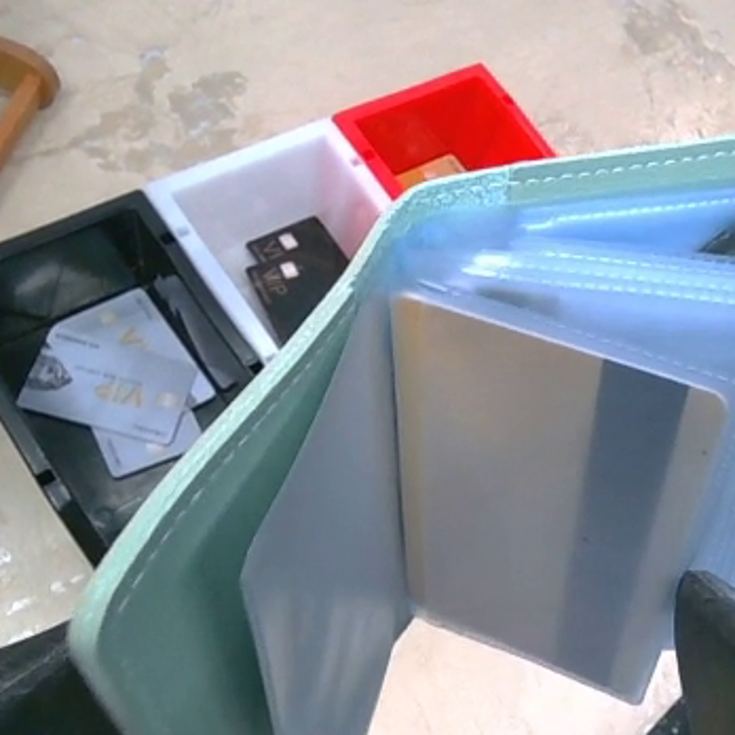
<question>Looking through the wrist camera, on which side of the gripper would you find the thin silvery grey credit card at x=102, y=385: left or right?
(A) left
(B) right</question>
<answer>(A) left</answer>
<question>Suppose the planner flips the frame vertically. Which side, left or right, holds the thin silvery grey credit card at x=102, y=385?
(A) right
(B) left</question>
<answer>(B) left</answer>
